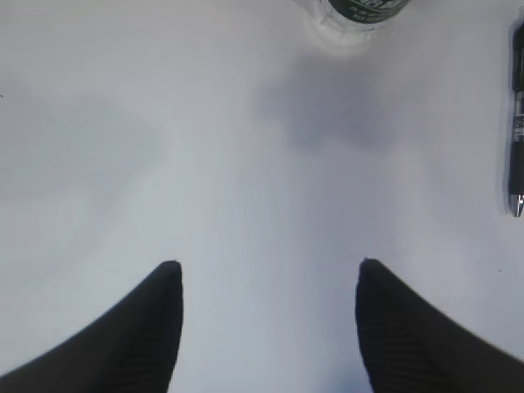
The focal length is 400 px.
Need to know: does aligning with the pen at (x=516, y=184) require a leftward move of the jaws?
No
How far is the pen from me, looking through this camera? Give it in centimeters. Answer in a sentence.
The range from the camera to the pen is 27.7 centimetres.
